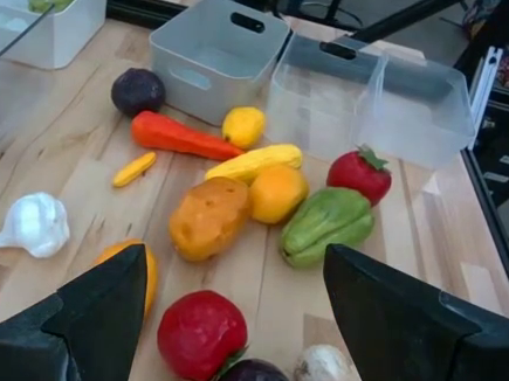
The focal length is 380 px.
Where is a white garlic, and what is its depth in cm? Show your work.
Location: (35, 230)
Edge pixels: (7, 213), (57, 251)
Apparent size = √((57 - 7)² + (251 - 213)²) = 63 px
True size ≈ 5.3 cm
Depth = focal length × true size / apparent size = 380 × 5.3 / 63 = 32.0 cm
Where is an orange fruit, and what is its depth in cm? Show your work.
Location: (280, 188)
Edge pixels: (254, 218), (296, 168)
Apparent size = √((296 - 254)² + (218 - 168)²) = 65 px
True size ≈ 7.1 cm
Depth = focal length × true size / apparent size = 380 × 7.1 / 65 = 41.5 cm
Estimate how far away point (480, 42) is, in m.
0.564
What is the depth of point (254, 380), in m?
0.252
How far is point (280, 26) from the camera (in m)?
0.555
